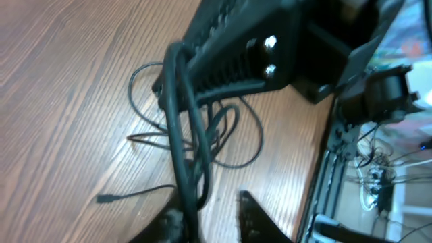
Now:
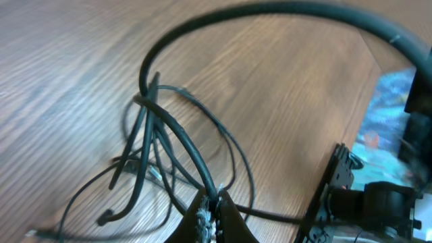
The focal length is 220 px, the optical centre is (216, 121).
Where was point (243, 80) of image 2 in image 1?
hidden
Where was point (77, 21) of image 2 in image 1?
[79, 41]
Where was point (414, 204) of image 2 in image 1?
[407, 78]
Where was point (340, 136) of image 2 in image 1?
hidden
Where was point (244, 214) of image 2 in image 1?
[257, 144]
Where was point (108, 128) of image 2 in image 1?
[123, 106]
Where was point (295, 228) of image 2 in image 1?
[315, 146]
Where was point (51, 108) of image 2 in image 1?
[82, 103]
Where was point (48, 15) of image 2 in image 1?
[60, 44]
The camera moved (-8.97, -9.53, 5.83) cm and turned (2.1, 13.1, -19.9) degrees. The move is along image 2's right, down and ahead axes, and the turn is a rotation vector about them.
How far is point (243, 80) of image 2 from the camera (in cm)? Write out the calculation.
In image 1: hidden, so can't triangulate
Depth ≈ 43.1 cm
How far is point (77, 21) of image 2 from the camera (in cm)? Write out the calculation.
In image 1: (79, 41)
Lens distortion: small
Without the rotation = (79, 41) rotated by (-2.1, -13.1, 19.9) degrees = (44, -21)
Disparity in y = -21 - 21 = -42 px
Pixels from centre = -21 - 121 = -142 px
Depth = (focal length × move down - pixels from centre × move ahead) / disparity = (220 × (-9.53) - (-142) × 5.83) / (-42) = (-2096.6 - (-827.86)) / (-42) = -1268.74 / (-42) = 30.2 cm
